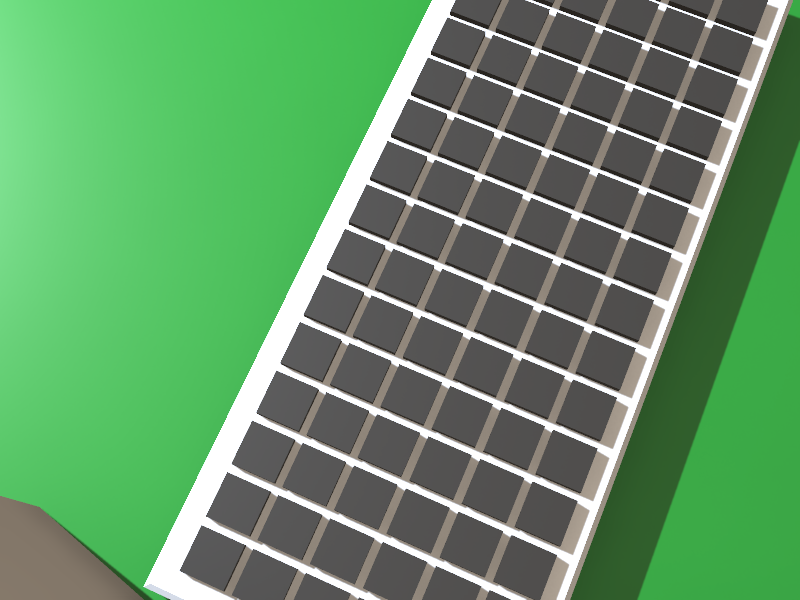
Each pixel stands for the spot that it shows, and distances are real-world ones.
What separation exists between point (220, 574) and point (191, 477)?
0.040 m

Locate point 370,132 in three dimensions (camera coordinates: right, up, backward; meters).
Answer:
(-0.011, 0.063, -0.379)

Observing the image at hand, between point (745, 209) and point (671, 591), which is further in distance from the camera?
point (745, 209)

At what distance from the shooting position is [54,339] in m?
0.370

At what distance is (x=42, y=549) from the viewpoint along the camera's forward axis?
0.964 feet

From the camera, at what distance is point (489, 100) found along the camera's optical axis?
37.9cm

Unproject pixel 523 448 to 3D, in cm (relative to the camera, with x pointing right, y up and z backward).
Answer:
(4.2, -5.0, -34.0)

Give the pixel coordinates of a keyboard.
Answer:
(479, 308)

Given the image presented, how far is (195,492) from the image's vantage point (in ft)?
1.114

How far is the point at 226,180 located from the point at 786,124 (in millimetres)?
219

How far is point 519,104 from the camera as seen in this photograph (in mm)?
378

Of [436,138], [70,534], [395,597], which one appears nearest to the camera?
[395,597]

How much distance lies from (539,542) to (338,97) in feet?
0.611

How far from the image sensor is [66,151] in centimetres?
39.2

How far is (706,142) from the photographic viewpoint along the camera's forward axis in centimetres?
37.3

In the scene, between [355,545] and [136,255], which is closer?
[355,545]

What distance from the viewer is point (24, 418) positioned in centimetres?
36.1

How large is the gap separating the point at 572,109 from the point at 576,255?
0.060m
